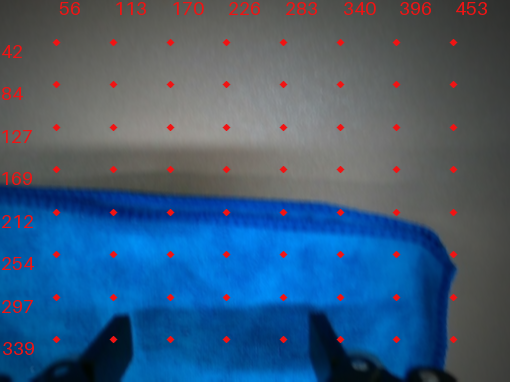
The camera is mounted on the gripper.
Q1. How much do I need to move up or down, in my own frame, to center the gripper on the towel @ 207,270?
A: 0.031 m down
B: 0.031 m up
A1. B

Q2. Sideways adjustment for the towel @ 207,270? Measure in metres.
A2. 0.005 m left

